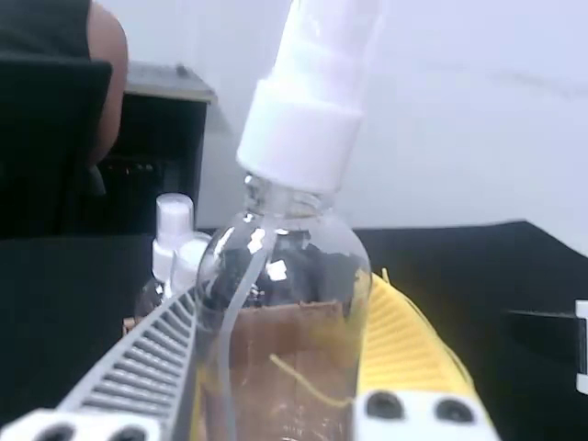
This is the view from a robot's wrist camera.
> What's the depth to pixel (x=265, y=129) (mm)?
81 mm
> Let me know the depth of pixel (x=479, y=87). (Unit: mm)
835 mm
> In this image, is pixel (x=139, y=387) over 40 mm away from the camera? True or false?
true
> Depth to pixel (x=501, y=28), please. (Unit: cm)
79.0 cm
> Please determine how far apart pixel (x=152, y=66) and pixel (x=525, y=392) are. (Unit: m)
1.558 m
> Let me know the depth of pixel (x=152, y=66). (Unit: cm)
156.4 cm
